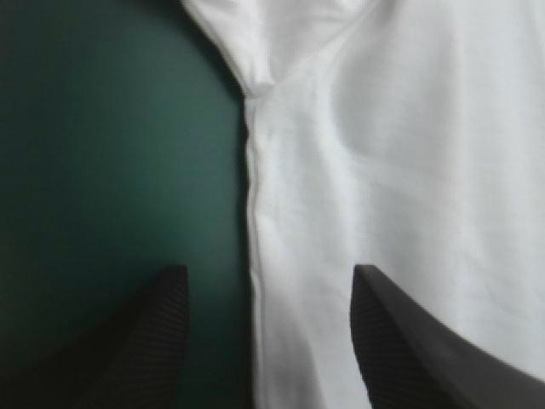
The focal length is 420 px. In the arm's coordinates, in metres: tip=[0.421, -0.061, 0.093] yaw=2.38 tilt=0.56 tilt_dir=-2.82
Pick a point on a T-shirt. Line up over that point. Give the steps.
T-shirt: pixel (409, 153)
Where the gripper would land: (260, 287)
Offset right in the image ~ 0.060 m
Offset up in the image ~ 0.045 m
Image right, in the arm's axes = (cos(yaw), sin(yaw)) = (cos(2.38), sin(2.38)) = (-0.724, 0.690)
Image up, in the arm's axes = (-sin(yaw), cos(yaw)) = (-0.690, -0.724)
Move = offset right * image right + offset up * image up = 0.060 * (-0.724, 0.690) + 0.045 * (-0.690, -0.724) = (-0.074, 0.009) m
Target = tip + move = (0.421, -0.061) + (-0.074, 0.009) = (0.347, -0.052) m
Distance to move = sqrt((-0.074)**2 + 0.009**2) = 0.075 m
Lined up before moving (within 0.02 m)? 0.075 >= 0.02, so no
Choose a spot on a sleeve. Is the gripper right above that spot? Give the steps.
Sleeve: pixel (281, 35)
Where the gripper would land: (260, 287)
Offset right in the image ~ 0.011 m
Offset up in the image ~ 0.087 m
Image right, in the arm's axes = (cos(yaw), sin(yaw)) = (cos(2.38), sin(2.38)) = (-0.724, 0.690)
Image up, in the arm's axes = (-sin(yaw), cos(yaw)) = (-0.690, -0.724)
Move = offset right * image right + offset up * image up = 0.011 * (-0.724, 0.690) + 0.087 * (-0.690, -0.724) = (-0.068, -0.055) m
Target = tip + move = (0.421, -0.061) + (-0.068, -0.055) = (0.353, -0.116) m
Distance to move = sqrt((-0.068)**2 + (-0.055)**2) = 0.087 m
Lined up (within 0.02 m)? 0.087 >= 0.02, so no
